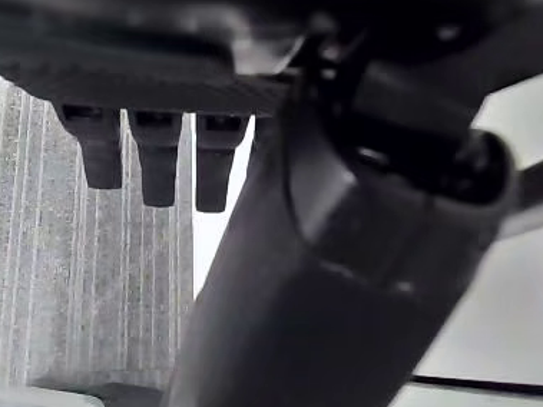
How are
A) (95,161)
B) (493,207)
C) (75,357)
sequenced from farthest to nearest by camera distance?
(75,357) → (95,161) → (493,207)

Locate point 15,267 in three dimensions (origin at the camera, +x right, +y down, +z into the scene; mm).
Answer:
(-388, 96, 619)

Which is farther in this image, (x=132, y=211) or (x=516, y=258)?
(x=132, y=211)

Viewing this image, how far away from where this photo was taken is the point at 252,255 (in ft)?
0.185

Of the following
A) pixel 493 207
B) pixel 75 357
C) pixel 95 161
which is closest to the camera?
pixel 493 207

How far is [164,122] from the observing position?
107 millimetres

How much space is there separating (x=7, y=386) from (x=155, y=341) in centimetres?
21.1

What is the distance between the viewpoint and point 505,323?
0.447ft

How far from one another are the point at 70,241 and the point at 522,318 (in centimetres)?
65.2

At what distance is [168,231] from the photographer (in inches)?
27.85

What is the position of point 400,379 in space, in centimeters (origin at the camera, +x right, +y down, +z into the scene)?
(1.7, 2.4, 6.2)

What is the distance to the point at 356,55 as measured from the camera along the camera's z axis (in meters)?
0.054

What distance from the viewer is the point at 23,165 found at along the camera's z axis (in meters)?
0.663

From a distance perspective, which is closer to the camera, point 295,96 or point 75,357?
point 295,96

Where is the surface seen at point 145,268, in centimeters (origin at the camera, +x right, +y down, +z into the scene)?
(-20.3, 10.4, 67.7)

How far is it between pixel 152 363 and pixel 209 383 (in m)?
0.633

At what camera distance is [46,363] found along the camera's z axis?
597 mm

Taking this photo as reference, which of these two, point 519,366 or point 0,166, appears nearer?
point 519,366

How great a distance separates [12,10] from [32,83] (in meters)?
0.022

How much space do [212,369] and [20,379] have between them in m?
0.661

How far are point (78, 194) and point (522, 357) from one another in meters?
0.671

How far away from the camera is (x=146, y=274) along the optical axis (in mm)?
675

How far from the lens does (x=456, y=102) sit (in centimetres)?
5.6
